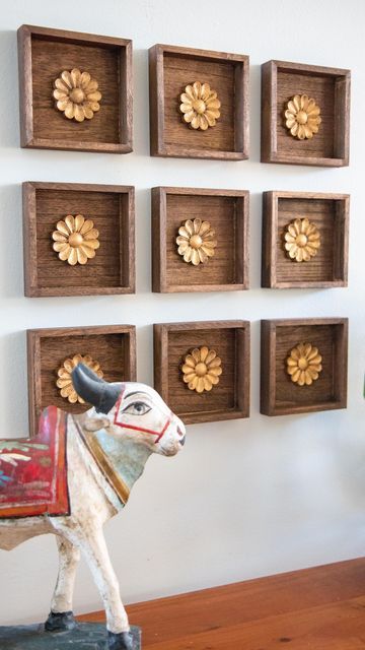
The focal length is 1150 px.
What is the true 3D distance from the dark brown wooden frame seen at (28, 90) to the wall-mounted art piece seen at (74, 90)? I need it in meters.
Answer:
0.085 meters
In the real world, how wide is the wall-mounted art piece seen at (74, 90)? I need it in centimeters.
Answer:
20.9 centimeters
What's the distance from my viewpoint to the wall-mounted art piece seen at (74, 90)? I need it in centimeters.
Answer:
184.1 centimeters
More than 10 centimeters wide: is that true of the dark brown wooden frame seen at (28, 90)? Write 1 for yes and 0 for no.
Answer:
1
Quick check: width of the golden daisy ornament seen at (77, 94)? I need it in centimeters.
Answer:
8.7 centimeters
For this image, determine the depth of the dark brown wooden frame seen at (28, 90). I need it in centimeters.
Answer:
178.9 centimeters
